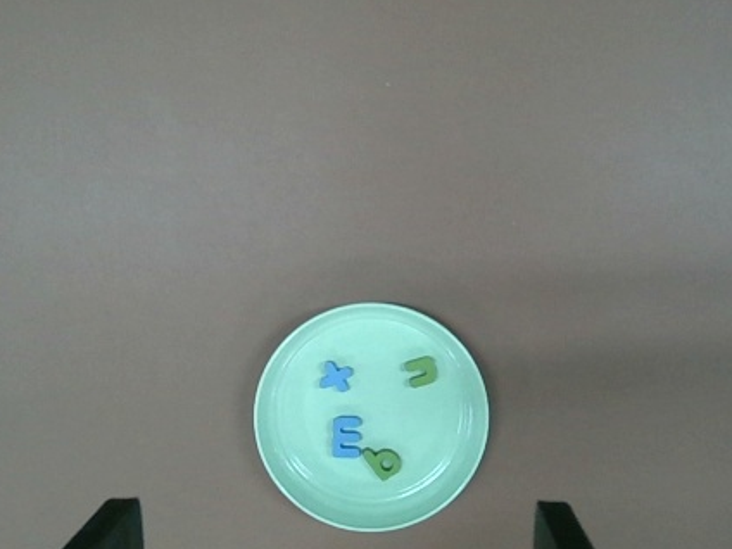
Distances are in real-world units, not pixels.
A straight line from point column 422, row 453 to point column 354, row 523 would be 8.6 cm long.
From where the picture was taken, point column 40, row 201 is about 58.6 cm away.
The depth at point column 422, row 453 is 59.1 cm.
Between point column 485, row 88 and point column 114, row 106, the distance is 31.9 cm.
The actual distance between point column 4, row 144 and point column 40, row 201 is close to 5.7 cm.
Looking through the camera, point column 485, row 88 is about 57.6 cm away.
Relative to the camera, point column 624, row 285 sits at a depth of 58.5 cm.
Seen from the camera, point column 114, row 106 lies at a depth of 58.1 cm.
